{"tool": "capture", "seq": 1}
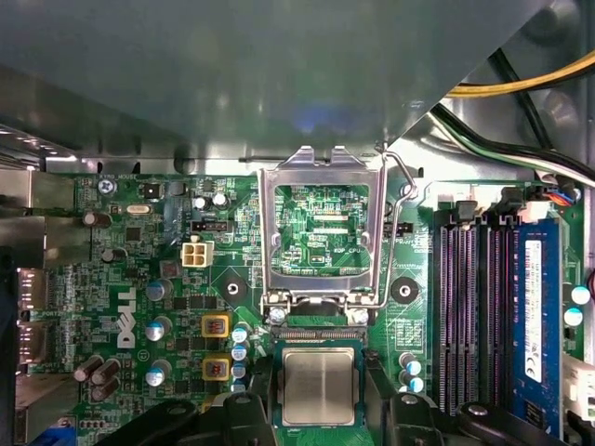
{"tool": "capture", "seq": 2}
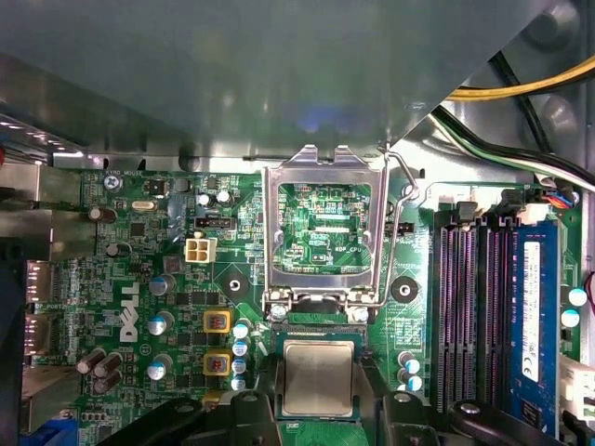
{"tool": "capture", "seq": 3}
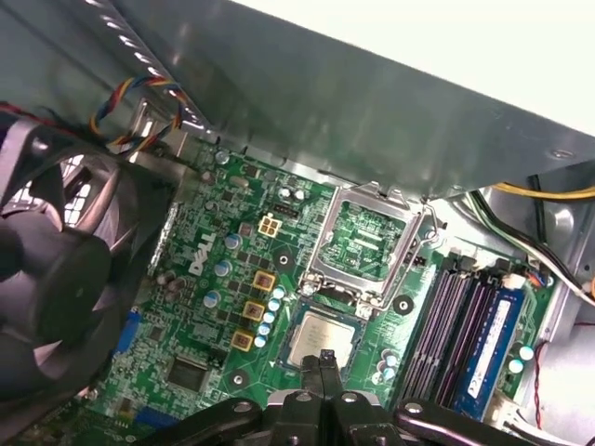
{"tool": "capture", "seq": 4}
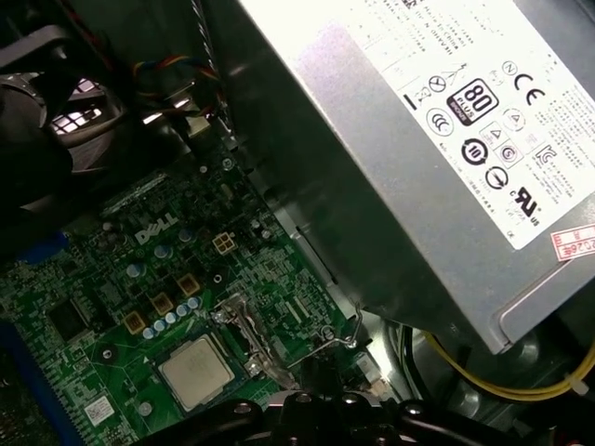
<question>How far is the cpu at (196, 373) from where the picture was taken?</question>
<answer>20.5 centimetres</answer>
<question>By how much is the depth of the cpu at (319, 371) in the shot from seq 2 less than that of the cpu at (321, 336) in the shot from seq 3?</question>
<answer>5.4 centimetres</answer>
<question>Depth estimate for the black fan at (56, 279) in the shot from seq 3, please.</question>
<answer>10.8 centimetres</answer>
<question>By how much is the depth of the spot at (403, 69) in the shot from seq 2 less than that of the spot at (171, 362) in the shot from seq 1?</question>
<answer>8.3 centimetres</answer>
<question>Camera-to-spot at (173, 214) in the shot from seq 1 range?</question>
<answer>16.0 centimetres</answer>
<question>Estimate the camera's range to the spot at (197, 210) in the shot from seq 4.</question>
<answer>22.4 centimetres</answer>
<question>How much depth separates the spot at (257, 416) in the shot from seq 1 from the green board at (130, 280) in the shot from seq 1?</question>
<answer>6.2 centimetres</answer>
